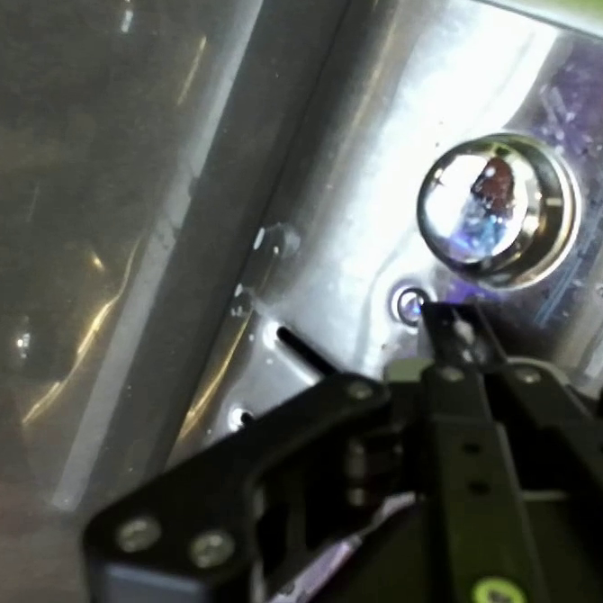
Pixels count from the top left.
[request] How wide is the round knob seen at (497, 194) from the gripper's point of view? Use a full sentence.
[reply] The breadth of the round knob seen at (497, 194) is about 1.5 inches.
